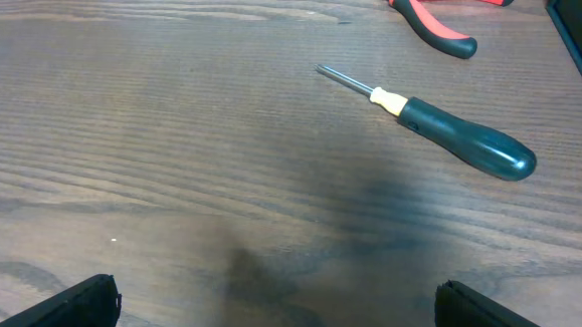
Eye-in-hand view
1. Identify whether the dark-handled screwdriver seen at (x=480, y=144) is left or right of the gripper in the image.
right
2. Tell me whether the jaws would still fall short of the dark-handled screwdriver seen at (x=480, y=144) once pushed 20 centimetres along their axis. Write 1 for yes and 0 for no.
0
